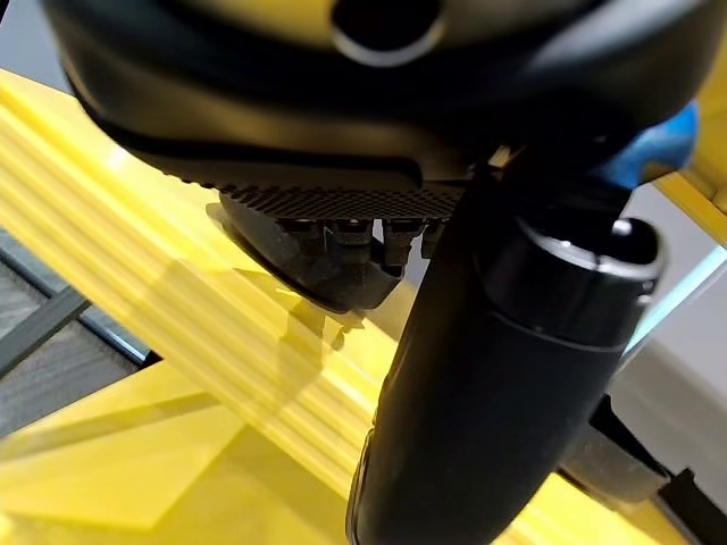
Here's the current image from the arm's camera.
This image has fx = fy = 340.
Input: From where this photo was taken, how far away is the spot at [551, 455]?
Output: 6.4cm.
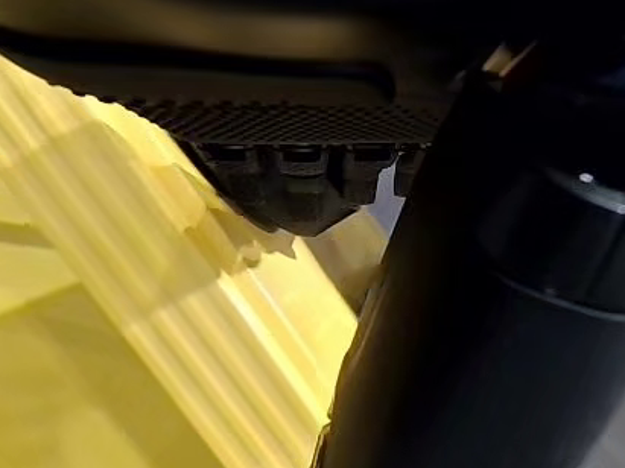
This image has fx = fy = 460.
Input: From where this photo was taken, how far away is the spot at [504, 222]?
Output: 4.8cm.
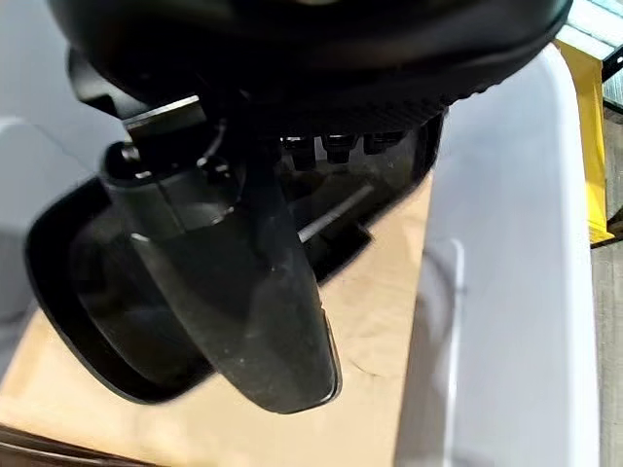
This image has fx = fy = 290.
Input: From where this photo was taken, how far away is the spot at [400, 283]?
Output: 20.8cm.
